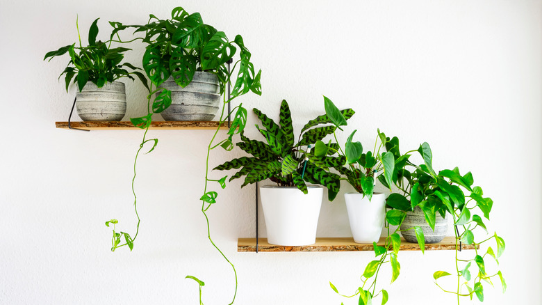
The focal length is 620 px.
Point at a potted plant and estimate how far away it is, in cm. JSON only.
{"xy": [192, 64], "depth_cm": 152.1}
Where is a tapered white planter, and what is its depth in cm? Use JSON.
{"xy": [291, 214], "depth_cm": 155.1}
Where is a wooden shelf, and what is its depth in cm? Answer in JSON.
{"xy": [339, 244], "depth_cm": 159.0}
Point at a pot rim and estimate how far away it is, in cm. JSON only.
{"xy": [289, 187], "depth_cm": 155.5}
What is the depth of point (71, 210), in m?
1.710
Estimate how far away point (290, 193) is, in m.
1.544
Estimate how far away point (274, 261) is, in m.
1.725
